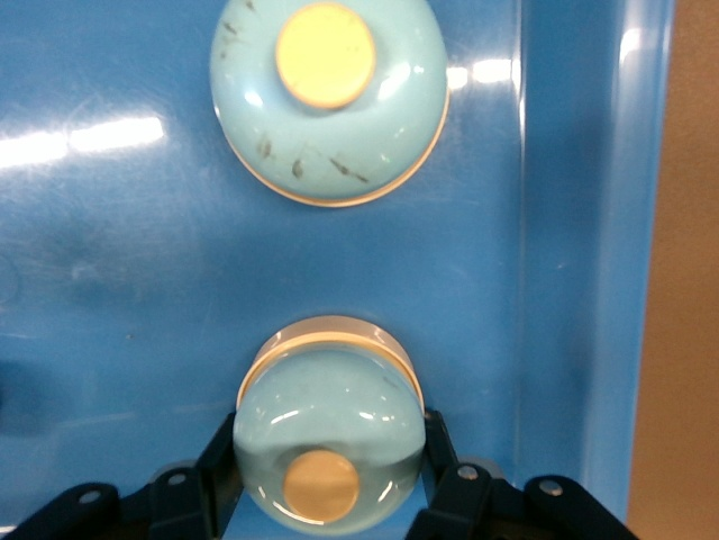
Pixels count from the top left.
Behind the spot at pixel (625,219), at a greater camera distance, sits the spot at pixel (205,278), by thirty-three millimetres.
The z-distance from the camera to the spot at pixel (631,368) is one hundred nineteen millimetres.
Looking through the camera, the spot at pixel (597,342) is about one hundred eighteen millimetres away.
Of the spot at pixel (394,90) and the spot at pixel (19,207), the shallower in depth is the spot at pixel (394,90).
The photo places the spot at pixel (81,102) at a depth of one hundred twenty-eight millimetres.
